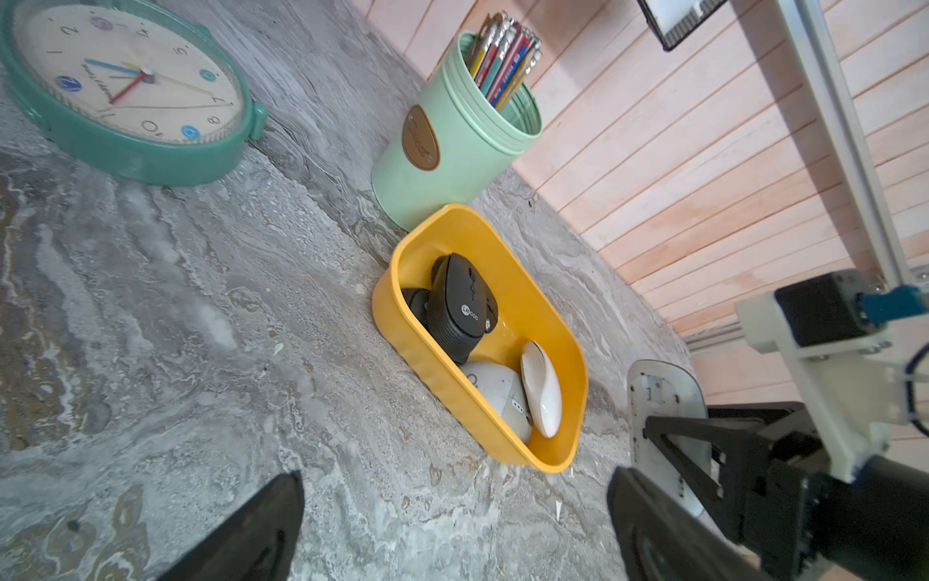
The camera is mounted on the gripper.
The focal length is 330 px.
So how far away from us is the white mouse located at (540,380) in this picture? No need to be exact.
Answer: roughly 0.32 m
Align with the white mouse located at (540,380): left or right?
Answer: right
